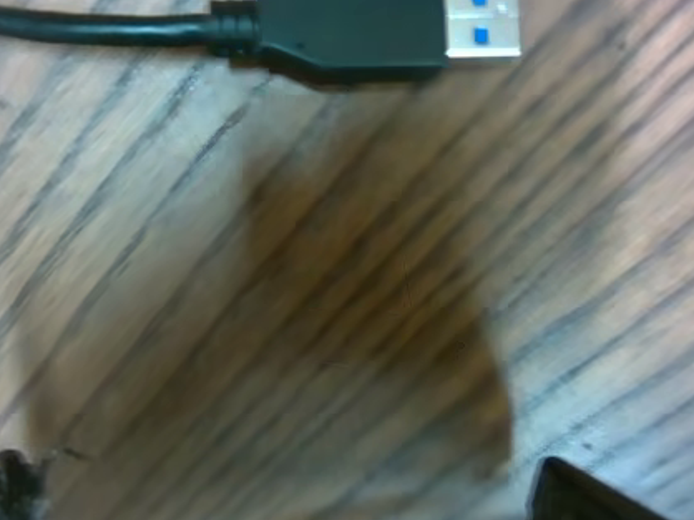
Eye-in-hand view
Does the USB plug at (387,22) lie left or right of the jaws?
Looks like right.
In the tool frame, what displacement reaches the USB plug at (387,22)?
Shift 1.6 cm right, 7.4 cm up and 2.5 cm forward.
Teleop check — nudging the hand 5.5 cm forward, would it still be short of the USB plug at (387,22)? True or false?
false
